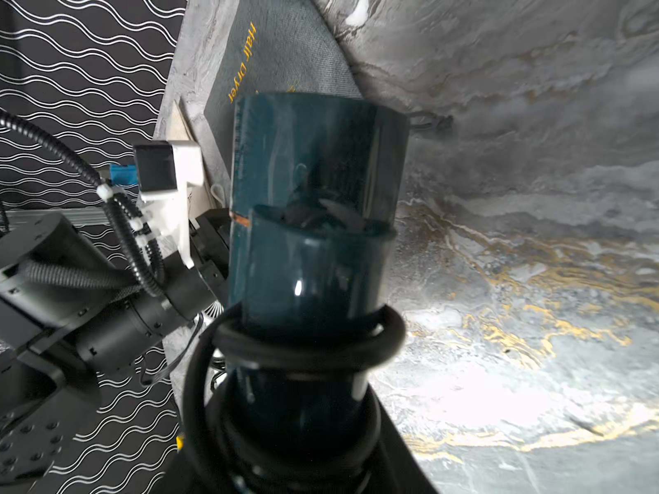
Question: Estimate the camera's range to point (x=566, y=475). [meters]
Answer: 0.166 meters, roughly.

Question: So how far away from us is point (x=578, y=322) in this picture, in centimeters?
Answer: 15.4 centimeters or so.

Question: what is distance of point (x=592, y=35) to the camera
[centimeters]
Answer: Maybe 13.8 centimeters.

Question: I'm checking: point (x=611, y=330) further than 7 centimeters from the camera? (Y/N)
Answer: Y

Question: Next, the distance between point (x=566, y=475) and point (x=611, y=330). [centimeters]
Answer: It comes to 8.0 centimeters.

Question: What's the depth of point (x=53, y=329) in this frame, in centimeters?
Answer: Depth: 18.4 centimeters.

